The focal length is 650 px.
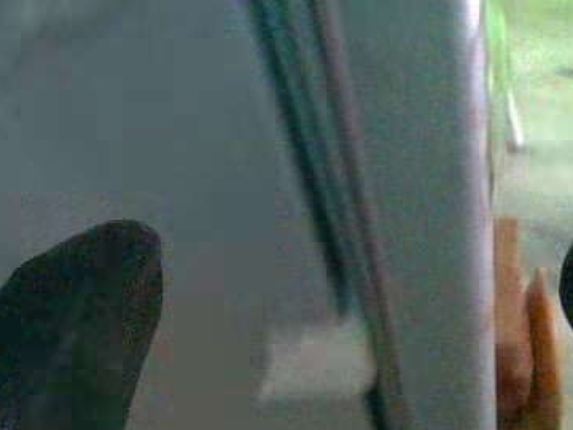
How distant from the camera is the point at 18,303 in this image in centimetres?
7.5

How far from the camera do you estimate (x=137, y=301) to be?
0.292 feet

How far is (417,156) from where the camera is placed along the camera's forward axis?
12.2 cm

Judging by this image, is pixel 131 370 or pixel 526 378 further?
pixel 526 378

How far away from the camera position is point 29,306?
2.91 inches

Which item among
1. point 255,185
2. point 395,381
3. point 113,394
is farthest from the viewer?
point 395,381

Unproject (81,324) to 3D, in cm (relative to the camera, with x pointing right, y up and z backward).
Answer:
(-2.3, -1.2, -7.4)

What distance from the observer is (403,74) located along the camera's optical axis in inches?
4.33

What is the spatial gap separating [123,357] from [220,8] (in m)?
0.055

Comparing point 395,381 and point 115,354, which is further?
point 395,381

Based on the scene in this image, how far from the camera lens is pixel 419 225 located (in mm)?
134

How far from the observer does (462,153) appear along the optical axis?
123mm

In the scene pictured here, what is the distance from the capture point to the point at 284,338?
0.510ft

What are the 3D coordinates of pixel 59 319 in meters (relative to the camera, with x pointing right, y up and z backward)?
(-0.024, -0.011, -0.072)

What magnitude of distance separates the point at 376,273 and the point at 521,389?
708 mm

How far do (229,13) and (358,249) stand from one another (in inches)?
2.26

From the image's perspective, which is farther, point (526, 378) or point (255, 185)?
point (526, 378)

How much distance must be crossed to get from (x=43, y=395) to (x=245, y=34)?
0.064 meters

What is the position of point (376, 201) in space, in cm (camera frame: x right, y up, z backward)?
(1.8, 0.3, -12.9)

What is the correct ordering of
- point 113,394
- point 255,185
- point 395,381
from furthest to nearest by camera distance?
point 395,381 → point 255,185 → point 113,394

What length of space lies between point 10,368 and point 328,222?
7.7 cm

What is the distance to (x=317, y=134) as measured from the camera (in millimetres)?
118
